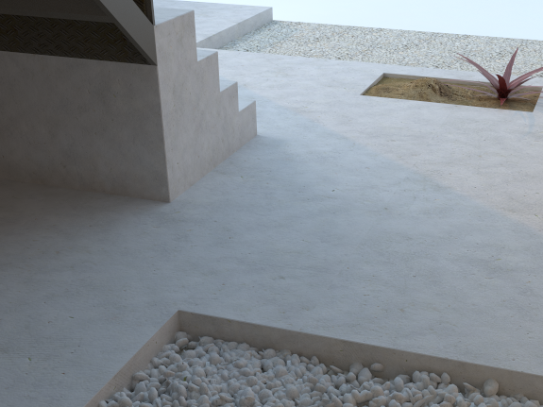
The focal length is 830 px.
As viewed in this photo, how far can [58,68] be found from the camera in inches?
139

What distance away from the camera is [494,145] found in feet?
13.6

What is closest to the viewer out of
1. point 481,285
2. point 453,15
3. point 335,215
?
point 481,285

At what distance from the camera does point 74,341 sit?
2598 mm

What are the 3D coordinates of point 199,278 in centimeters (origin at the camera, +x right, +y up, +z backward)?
(-25, -26, -295)

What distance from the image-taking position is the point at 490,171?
382 centimetres

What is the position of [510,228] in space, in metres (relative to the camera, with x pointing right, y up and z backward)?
(0.95, -0.10, -3.25)

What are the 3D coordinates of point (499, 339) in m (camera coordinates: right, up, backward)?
(0.70, -0.42, -2.52)

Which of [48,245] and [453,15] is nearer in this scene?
[48,245]

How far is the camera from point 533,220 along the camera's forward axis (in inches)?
131

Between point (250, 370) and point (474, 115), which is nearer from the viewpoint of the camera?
point (250, 370)

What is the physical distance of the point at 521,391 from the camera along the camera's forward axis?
2379 mm

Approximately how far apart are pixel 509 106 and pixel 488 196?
1468 millimetres

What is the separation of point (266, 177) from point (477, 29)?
7167 millimetres

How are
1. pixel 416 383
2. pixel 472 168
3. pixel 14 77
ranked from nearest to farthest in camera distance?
pixel 416 383 < pixel 14 77 < pixel 472 168

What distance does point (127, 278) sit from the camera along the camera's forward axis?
2.97 meters

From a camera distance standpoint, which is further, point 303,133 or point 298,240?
point 303,133

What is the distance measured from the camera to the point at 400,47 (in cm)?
660

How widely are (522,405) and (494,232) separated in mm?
1026

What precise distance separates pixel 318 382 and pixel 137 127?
149 centimetres

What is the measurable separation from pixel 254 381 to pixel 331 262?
69 centimetres

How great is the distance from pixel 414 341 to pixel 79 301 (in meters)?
1.12

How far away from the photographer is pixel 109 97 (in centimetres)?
349
